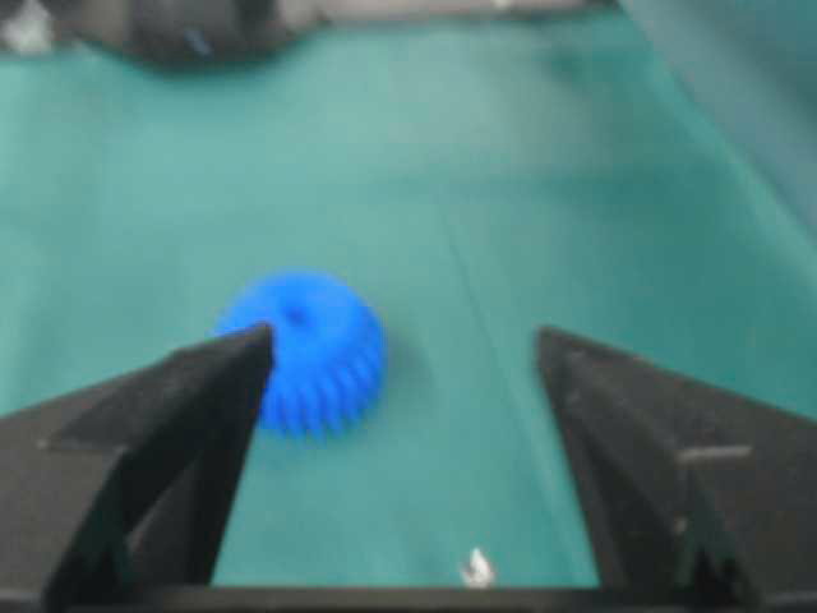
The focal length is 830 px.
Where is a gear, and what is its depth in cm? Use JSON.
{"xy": [308, 349], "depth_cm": 36.5}
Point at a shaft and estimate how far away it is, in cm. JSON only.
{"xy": [479, 567], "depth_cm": 32.8}
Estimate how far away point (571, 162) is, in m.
0.542
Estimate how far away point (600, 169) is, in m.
0.537
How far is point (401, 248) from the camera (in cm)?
48.0
